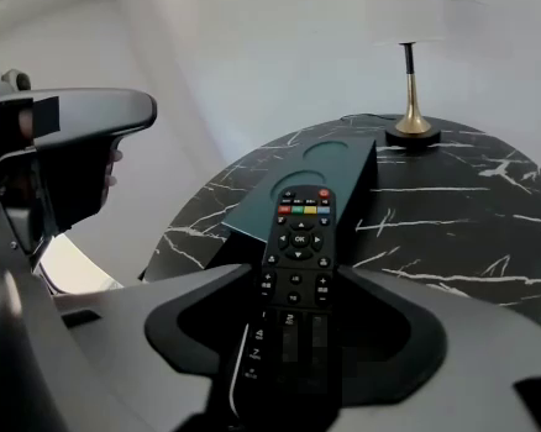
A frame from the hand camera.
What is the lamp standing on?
A black marble-patterned table
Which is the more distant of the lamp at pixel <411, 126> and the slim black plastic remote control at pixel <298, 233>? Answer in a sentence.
Ranking the lamp at pixel <411, 126> and the slim black plastic remote control at pixel <298, 233> by depth, the farther comes out as the lamp.
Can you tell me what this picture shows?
A gripper holds a black remote control in front of a dark, white-veined table with a green-topped box and a lamp with a gold and black base on it.
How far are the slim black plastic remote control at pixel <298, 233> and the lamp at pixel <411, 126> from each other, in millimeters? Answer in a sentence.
As the crow flies, the slim black plastic remote control at pixel <298, 233> to the lamp at pixel <411, 126> is 389mm.
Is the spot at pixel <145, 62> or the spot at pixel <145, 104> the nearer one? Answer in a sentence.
When the spot at pixel <145, 62> and the spot at pixel <145, 104> are compared by distance to the camera, the closer is the spot at pixel <145, 104>.
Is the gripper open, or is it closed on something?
Closed on a remote
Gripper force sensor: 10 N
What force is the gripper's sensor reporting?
The gripper's force sensor reports 10 N.
